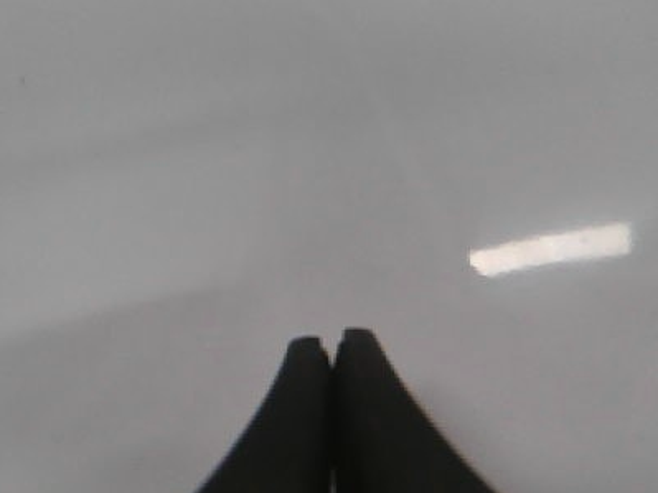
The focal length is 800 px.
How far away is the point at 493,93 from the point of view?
0.521ft

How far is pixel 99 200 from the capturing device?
0.556ft

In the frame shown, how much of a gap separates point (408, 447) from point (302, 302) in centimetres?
8.3

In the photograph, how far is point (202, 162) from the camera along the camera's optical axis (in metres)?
0.167

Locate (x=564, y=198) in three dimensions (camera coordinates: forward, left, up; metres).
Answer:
(0.159, -0.047, 0.009)

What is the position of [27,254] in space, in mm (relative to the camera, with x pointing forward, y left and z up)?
(172, 64, -2)

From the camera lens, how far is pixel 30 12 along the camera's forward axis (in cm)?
16.4

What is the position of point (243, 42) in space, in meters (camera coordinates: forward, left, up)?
(0.162, 0.018, 0.042)

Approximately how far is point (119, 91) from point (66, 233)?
3.2 cm

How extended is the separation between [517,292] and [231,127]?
0.218ft

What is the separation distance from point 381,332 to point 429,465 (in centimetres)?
8.3

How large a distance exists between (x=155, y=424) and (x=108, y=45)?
7.9cm

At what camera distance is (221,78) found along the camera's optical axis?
0.164 m

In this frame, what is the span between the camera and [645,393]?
15.8cm

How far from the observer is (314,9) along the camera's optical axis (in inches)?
6.29

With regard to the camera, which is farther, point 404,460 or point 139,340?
point 139,340

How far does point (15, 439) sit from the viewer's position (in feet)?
0.578

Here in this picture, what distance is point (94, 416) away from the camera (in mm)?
173

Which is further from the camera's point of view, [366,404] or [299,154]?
[299,154]

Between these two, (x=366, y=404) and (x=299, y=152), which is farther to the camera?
(x=299, y=152)

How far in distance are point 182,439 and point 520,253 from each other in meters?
0.079
